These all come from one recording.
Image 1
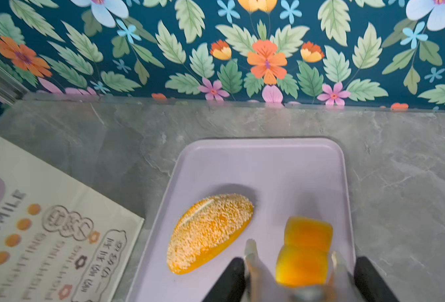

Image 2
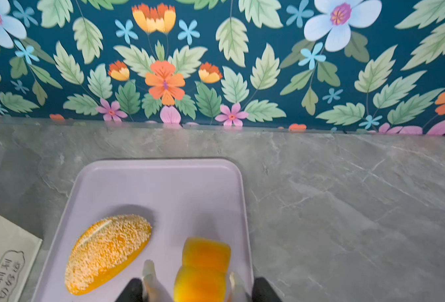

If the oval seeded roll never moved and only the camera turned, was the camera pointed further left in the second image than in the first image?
no
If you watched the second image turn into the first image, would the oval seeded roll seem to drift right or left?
right
